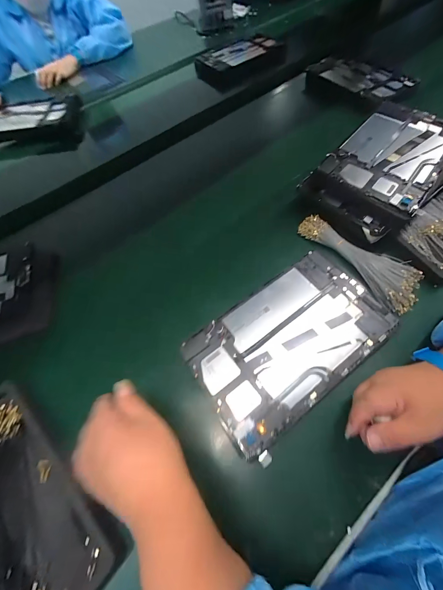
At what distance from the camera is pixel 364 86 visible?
53.6cm

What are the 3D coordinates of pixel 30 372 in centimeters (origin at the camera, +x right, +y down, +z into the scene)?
(-26.5, 10.6, 37.7)

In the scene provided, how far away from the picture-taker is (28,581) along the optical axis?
260mm

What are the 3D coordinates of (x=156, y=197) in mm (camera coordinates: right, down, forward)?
(-123, -193, 484)

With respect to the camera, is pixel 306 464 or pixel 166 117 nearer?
pixel 306 464

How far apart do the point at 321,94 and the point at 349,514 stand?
2.777ft

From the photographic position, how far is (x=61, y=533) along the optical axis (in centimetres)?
27.6

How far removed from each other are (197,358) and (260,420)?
10.0 centimetres

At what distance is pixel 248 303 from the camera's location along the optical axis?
0.337 metres

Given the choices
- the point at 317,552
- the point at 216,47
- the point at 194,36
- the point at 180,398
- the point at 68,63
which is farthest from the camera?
the point at 194,36

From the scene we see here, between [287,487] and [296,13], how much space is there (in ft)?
4.680

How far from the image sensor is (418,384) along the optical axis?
236 millimetres

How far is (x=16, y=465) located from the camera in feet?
1.002

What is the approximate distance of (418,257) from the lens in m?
0.343

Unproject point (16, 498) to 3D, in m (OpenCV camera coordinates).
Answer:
(-0.213, 0.213, 0.293)

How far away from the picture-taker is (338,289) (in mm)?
330

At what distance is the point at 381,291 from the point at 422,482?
0.209 m

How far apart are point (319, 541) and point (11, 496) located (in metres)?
0.320

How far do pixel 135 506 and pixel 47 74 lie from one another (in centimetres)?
109.6

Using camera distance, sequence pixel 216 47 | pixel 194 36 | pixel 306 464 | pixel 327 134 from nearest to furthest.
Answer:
pixel 306 464
pixel 327 134
pixel 216 47
pixel 194 36

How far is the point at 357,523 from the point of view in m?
0.251

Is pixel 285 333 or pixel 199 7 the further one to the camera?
pixel 199 7
